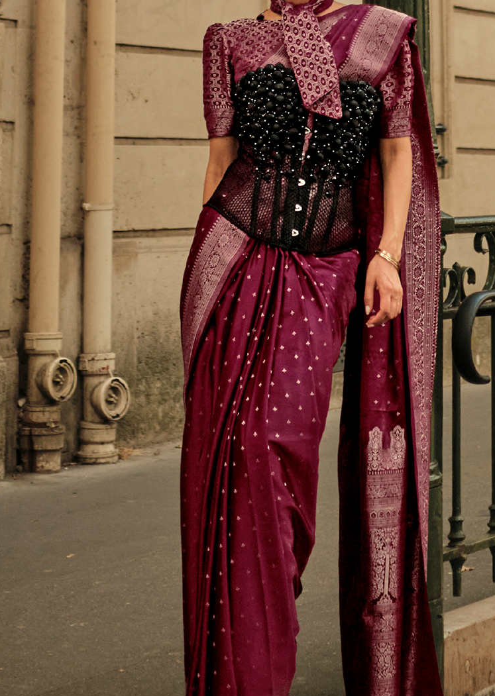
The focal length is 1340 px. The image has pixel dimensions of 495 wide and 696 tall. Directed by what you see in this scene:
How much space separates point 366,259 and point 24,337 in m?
3.60

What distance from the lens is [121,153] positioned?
701 centimetres

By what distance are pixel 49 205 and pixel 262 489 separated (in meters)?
3.86

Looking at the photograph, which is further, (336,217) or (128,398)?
(128,398)

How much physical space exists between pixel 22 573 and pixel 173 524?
0.89 meters

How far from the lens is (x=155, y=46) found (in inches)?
282

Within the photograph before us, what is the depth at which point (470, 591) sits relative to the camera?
4582 millimetres

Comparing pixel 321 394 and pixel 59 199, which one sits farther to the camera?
pixel 59 199

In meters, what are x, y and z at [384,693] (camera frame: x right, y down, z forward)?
(0.32, 0.81, 3.12)

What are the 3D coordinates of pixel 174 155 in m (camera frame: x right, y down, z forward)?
(-0.39, -1.04, 7.26)

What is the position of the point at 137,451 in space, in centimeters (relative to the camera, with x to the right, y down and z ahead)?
(-57, 54, 698)

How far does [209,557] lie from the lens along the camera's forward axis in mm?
2840

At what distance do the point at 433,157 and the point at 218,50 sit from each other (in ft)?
1.91

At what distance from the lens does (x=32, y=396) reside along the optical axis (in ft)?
21.0

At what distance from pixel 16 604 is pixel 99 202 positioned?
2.85 m

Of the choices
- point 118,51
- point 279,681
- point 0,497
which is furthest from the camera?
point 118,51

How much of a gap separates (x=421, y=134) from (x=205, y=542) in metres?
1.12

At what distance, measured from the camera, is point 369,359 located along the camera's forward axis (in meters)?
3.13

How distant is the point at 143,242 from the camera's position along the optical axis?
23.3 ft

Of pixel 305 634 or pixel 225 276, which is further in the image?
pixel 305 634

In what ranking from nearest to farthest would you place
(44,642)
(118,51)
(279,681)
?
1. (279,681)
2. (44,642)
3. (118,51)

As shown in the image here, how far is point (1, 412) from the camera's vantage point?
20.4ft

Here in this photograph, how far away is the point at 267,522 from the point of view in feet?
9.28
